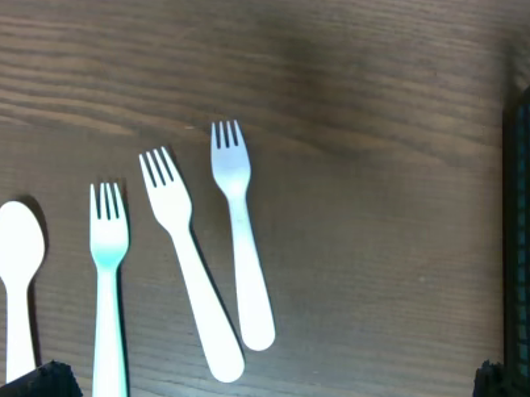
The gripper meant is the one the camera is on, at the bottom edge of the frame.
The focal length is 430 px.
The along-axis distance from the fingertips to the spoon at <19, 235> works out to 18.3 cm.
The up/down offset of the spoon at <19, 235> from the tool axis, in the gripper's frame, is 5.2 cm down.
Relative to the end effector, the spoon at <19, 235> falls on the left.
